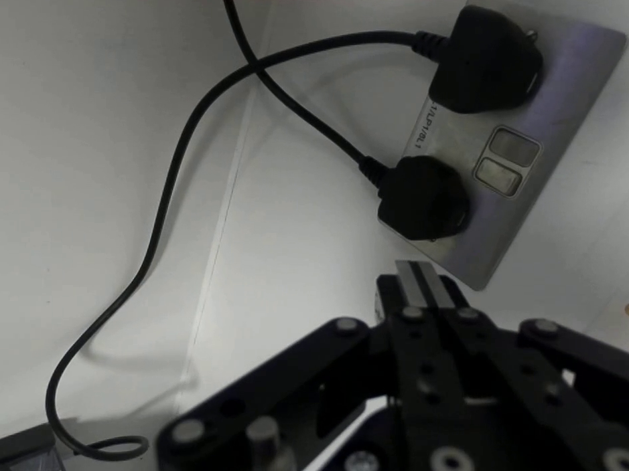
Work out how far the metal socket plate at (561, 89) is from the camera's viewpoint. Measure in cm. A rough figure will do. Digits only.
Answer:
22
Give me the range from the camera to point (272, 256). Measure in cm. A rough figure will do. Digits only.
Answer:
41
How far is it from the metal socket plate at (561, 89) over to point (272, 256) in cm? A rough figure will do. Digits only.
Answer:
26
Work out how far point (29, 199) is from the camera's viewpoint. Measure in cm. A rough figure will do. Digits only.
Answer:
32
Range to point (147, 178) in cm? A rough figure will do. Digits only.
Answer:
37
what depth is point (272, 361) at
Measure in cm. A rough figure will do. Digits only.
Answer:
11
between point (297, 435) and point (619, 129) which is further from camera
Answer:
point (619, 129)
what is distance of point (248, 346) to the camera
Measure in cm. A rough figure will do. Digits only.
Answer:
45
